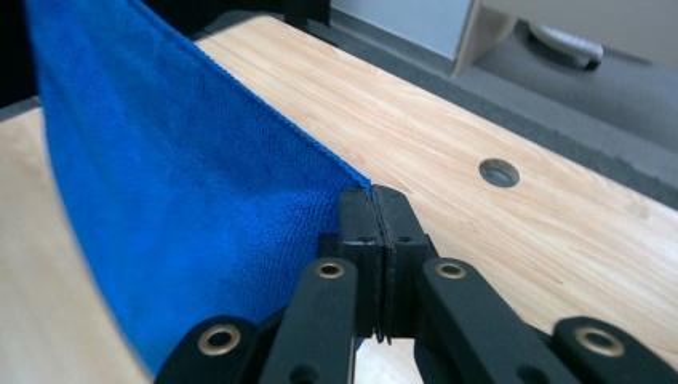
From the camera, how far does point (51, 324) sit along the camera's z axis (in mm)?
308

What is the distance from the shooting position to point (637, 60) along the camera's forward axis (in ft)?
5.593

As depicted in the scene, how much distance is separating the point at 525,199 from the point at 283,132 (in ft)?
1.185

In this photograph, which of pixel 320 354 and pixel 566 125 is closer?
pixel 320 354

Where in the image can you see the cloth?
(184,199)

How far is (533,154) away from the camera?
456 mm

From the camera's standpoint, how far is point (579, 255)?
362 mm

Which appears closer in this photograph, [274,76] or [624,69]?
[274,76]

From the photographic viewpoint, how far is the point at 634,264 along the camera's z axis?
1.168 ft

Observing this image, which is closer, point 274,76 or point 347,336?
point 347,336

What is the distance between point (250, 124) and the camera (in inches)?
6.32

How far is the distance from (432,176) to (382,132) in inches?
3.84

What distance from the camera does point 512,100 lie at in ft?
4.899

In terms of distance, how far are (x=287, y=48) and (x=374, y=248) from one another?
607 mm

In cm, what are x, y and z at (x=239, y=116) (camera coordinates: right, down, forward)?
(-4.7, -3.6, 16.4)

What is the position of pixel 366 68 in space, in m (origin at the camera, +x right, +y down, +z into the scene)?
(0.048, -0.206, 0.580)

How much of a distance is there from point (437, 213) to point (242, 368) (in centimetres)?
36.5

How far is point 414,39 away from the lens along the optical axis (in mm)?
1636
